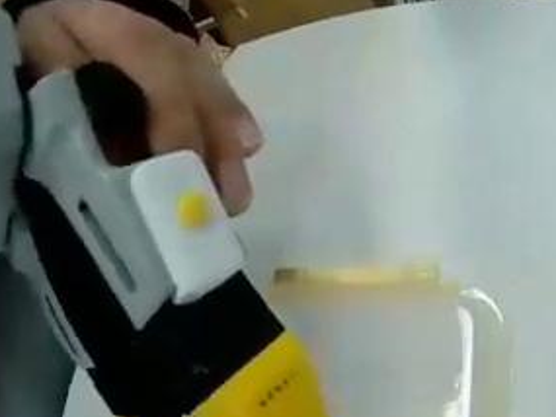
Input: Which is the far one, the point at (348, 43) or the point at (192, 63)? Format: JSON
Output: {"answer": "point at (348, 43)"}
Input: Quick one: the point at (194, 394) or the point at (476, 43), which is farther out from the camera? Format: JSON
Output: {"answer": "point at (476, 43)"}
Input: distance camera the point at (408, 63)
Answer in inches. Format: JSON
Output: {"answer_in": 14.6}
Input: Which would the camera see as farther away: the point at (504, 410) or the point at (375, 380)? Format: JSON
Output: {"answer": "point at (375, 380)"}
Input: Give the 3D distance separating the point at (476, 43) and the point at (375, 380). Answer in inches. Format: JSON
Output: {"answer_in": 13.5}
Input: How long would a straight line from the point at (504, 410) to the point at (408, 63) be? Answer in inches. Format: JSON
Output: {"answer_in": 12.8}
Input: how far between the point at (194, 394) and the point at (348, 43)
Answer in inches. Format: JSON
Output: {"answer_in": 17.3}
